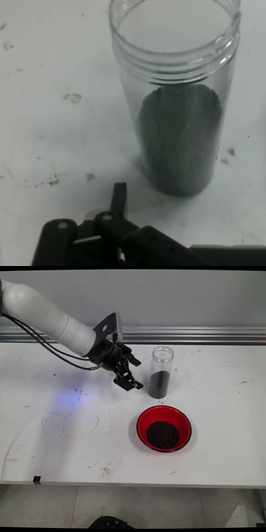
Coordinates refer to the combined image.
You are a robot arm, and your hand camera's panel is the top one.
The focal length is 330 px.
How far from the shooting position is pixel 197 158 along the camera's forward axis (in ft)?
0.770

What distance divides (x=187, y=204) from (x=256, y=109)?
0.388ft

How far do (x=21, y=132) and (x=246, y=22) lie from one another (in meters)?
0.279

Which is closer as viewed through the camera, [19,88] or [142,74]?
[142,74]

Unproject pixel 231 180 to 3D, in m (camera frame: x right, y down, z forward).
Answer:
(0.087, 0.043, 0.296)

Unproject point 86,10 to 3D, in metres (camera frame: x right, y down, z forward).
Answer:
(-0.060, -0.158, 0.435)

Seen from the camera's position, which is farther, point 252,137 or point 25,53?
point 25,53

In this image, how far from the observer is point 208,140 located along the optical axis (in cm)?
22.2

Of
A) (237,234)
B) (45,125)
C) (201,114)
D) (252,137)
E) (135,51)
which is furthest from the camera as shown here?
(45,125)

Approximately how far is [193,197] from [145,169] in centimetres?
5.1

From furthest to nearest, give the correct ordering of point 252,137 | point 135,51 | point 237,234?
point 252,137, point 237,234, point 135,51

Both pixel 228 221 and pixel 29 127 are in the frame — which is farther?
pixel 29 127

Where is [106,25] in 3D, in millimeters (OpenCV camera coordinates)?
(-33, -132, 416)

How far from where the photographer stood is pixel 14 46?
16.61 inches

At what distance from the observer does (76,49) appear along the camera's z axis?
0.404 metres

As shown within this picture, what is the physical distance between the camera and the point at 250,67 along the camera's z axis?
0.353 m

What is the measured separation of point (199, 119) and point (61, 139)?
0.188 m

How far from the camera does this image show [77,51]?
402 mm

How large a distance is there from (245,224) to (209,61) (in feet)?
0.569

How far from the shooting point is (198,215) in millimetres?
286

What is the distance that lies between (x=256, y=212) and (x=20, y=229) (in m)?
0.205

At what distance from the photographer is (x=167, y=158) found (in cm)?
23.3

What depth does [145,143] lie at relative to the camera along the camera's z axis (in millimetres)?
232
